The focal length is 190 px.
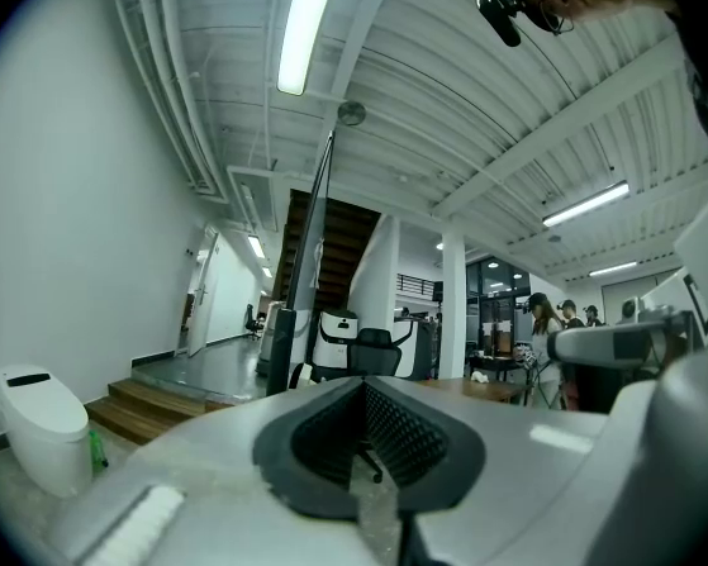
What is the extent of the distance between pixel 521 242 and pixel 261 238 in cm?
485.8

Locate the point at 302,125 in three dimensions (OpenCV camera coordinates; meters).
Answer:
(-0.498, -1.499, 1.475)

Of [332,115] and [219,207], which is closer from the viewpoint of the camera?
[332,115]

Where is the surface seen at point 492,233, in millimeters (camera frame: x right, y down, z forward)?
(2339, -827, 2768)

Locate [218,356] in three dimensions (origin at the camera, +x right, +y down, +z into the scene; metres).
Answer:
(-2.278, 1.253, 2.728)

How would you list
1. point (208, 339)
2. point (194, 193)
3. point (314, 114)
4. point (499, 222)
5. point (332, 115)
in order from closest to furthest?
1. point (332, 115)
2. point (314, 114)
3. point (194, 193)
4. point (499, 222)
5. point (208, 339)

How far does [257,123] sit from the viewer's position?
55.43 inches

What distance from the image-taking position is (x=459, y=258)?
93.47 inches

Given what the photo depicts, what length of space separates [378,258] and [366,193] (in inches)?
34.64

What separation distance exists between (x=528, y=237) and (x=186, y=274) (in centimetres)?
554.6

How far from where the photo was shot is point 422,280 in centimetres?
436.3

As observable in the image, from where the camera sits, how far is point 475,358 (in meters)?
2.328

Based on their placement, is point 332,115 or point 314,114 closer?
point 332,115

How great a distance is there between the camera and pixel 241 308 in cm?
354.4

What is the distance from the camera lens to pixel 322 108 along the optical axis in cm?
129.1

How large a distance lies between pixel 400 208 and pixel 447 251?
908 millimetres

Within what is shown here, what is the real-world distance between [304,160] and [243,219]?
1.732 metres

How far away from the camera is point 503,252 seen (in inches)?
111.26

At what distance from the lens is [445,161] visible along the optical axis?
166.8 cm

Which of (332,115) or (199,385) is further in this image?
(199,385)

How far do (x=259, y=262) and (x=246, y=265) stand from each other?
278mm

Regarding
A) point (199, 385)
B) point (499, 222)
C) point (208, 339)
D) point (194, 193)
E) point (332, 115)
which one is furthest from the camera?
point (208, 339)

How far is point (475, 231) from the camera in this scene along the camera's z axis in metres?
2.628
